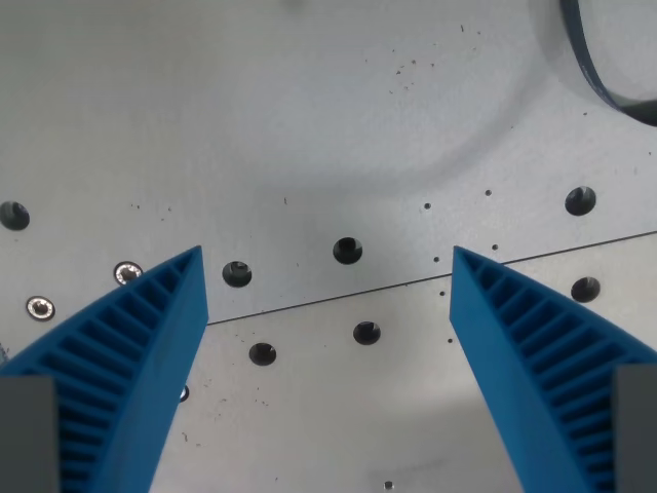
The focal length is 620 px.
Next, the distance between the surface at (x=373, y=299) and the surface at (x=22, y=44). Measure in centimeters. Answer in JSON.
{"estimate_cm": 24.5}
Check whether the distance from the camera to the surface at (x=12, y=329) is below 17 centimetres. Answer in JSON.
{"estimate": false}
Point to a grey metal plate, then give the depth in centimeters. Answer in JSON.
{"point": [308, 122], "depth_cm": 34.9}
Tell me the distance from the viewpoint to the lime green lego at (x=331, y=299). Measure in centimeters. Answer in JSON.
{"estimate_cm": null}
